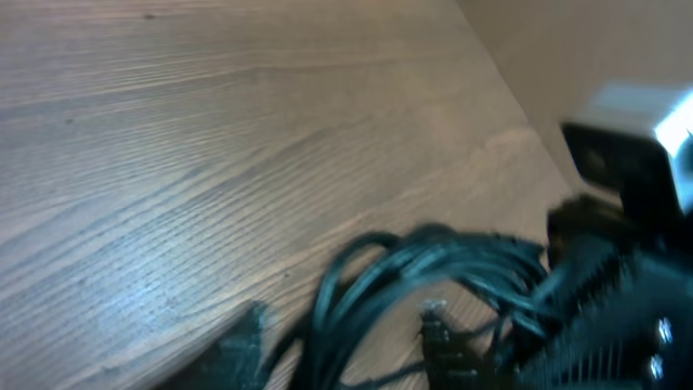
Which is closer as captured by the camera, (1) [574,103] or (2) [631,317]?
(2) [631,317]

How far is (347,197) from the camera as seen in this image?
438mm

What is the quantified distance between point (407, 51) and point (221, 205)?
466mm

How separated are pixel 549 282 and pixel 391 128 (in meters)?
0.406

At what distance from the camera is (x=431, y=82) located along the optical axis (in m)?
0.649

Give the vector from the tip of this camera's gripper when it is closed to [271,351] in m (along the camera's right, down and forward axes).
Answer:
(-0.069, 0.109, 0.226)

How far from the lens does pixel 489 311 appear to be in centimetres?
50.7

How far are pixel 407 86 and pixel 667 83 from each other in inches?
19.49

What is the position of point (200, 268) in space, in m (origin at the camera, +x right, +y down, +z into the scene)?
(-0.131, 0.065, 0.314)

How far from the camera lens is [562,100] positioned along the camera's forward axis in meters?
0.777

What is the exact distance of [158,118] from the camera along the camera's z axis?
34.1 centimetres

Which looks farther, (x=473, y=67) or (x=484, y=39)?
(x=484, y=39)

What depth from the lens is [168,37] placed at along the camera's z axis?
1.246 feet

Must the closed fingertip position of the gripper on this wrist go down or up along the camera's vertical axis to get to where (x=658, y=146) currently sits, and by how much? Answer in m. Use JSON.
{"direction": "up", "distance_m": 0.050}

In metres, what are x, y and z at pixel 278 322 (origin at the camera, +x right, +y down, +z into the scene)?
(-0.066, 0.121, 0.335)

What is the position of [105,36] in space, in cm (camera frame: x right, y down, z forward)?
(-23.8, -15.6, 34.2)

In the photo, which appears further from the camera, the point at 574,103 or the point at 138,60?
the point at 574,103

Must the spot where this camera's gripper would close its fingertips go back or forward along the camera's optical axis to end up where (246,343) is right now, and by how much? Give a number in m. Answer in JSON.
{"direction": "back", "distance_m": 0.024}

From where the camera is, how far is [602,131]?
13.2 cm

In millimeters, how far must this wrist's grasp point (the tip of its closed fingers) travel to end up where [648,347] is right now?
119

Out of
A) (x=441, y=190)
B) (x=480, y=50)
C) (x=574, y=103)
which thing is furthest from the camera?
(x=480, y=50)

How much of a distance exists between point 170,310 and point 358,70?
0.417 meters

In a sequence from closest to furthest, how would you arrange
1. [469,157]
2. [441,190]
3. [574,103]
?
1. [441,190]
2. [469,157]
3. [574,103]

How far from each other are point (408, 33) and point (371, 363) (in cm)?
57.8

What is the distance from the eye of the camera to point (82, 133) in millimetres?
300

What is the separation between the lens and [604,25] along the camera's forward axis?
683 millimetres
